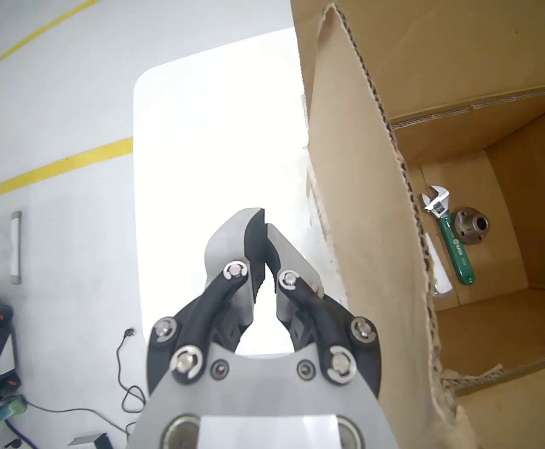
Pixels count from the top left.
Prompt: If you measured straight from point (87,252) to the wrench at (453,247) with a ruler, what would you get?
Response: ~1562 mm.

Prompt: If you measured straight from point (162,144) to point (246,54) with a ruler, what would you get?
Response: ~246 mm.

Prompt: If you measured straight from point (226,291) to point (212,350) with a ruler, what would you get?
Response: ~23 mm.

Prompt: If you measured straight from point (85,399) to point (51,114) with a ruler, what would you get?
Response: ~1852 mm.

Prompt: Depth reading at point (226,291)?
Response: ~82 mm.

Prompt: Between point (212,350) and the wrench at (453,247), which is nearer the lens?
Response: Point (212,350).

